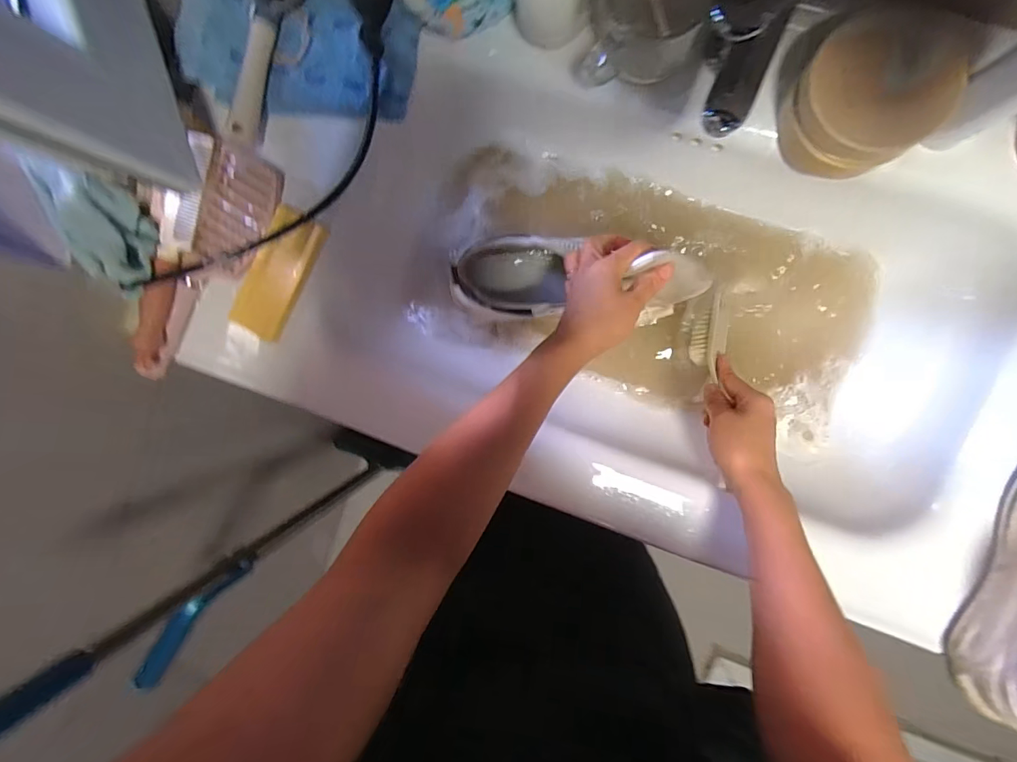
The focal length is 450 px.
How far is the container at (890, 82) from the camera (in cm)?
35.3
